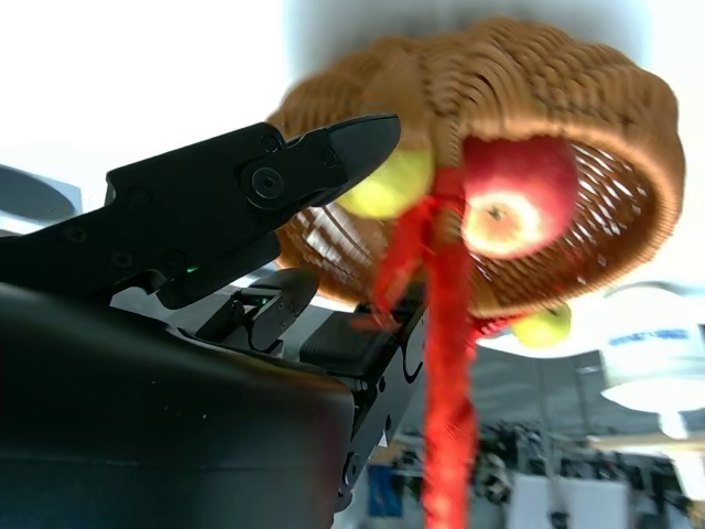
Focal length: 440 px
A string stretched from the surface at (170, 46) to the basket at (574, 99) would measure 20 cm.
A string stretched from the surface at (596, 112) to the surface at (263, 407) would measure 14 cm.
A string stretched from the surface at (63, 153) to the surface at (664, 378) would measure 50 cm.
